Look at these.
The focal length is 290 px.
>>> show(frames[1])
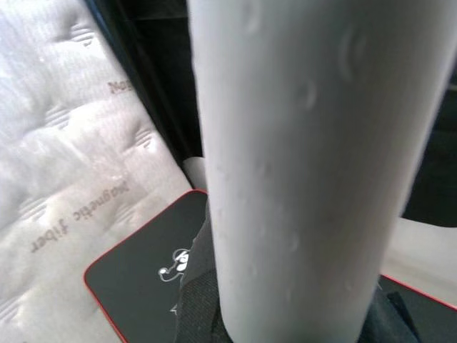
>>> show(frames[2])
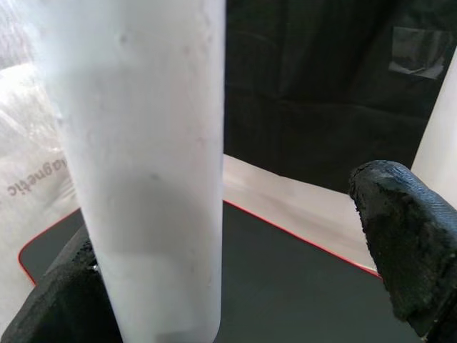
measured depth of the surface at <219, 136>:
2.4 inches
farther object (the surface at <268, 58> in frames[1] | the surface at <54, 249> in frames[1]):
the surface at <54, 249> in frames[1]
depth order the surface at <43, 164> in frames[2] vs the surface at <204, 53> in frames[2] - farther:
the surface at <43, 164> in frames[2]
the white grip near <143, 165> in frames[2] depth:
2.0 inches
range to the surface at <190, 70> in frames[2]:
1.9 inches
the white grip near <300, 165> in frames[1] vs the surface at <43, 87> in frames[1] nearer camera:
the white grip near <300, 165> in frames[1]
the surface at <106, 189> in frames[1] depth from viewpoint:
24.3 inches
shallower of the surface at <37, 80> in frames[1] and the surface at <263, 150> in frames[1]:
the surface at <263, 150> in frames[1]
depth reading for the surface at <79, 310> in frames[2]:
2.4 inches
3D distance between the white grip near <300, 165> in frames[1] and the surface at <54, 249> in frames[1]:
24.8 inches
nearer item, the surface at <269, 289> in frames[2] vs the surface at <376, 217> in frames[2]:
the surface at <376, 217> in frames[2]
